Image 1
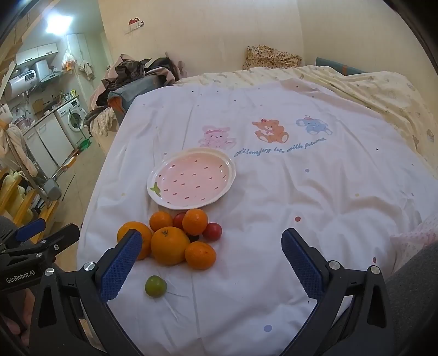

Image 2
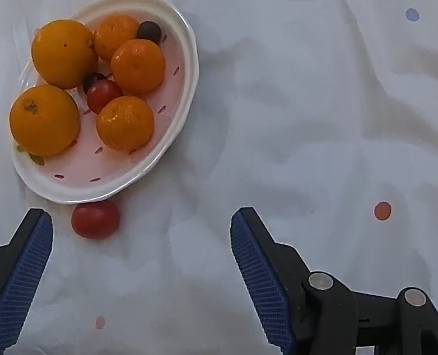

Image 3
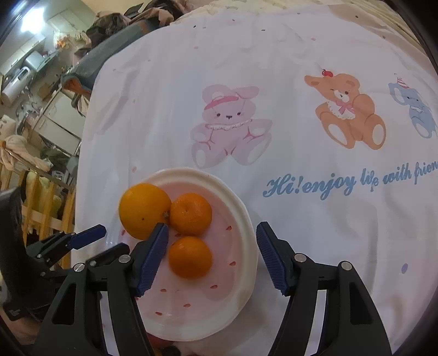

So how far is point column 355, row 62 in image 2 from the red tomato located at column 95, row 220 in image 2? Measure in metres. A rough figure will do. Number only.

0.21

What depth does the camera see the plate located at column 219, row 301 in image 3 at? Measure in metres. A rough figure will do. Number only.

0.13

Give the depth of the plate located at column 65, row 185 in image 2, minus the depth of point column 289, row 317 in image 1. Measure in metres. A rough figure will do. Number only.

0.11

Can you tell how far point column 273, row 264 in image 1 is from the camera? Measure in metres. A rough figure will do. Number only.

0.20

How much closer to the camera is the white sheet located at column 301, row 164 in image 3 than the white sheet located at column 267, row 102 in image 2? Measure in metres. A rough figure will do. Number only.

0.07

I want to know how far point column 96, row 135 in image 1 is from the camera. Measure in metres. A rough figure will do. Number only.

0.81

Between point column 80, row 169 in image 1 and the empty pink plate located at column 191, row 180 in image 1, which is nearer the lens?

empty pink plate located at column 191, row 180 in image 1

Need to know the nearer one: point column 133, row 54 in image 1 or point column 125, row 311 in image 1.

point column 125, row 311 in image 1

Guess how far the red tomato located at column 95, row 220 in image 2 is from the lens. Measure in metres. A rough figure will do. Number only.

0.24

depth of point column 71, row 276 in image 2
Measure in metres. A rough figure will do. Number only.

0.25

